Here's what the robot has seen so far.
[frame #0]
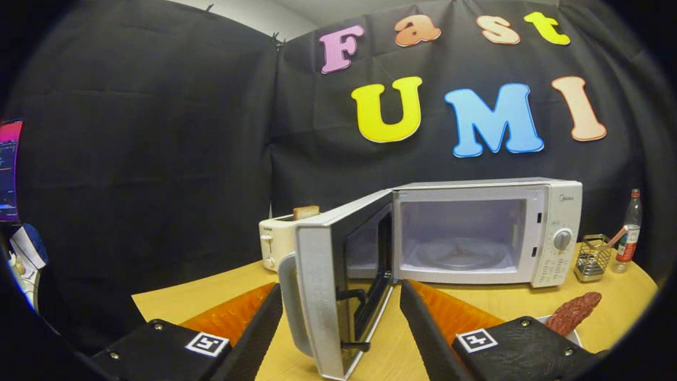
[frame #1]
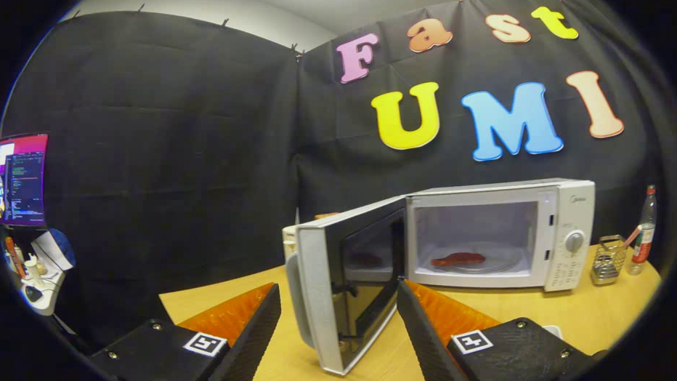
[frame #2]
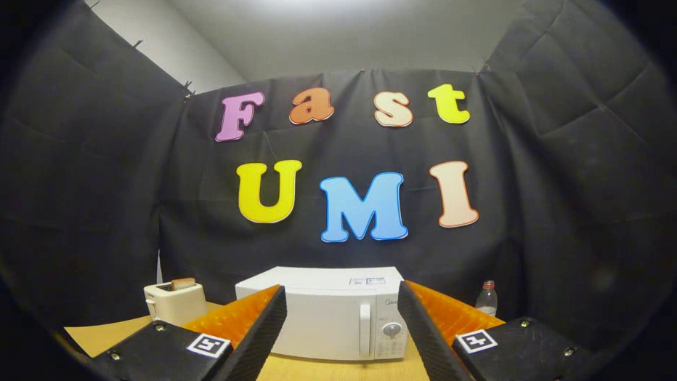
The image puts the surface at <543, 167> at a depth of 0.645 m.
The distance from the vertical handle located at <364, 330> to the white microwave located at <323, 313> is 0.096 m.
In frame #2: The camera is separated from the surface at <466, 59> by 1.821 m.
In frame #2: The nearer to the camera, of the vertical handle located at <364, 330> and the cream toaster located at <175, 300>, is the vertical handle.
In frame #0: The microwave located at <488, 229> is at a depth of 0.590 m.
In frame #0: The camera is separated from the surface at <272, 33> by 1.221 m.
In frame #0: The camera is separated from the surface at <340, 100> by 1.042 m.
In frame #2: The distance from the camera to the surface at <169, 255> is 0.942 m.
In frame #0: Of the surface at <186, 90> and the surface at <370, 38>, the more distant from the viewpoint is the surface at <370, 38>.
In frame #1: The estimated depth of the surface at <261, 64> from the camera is 1.124 m.
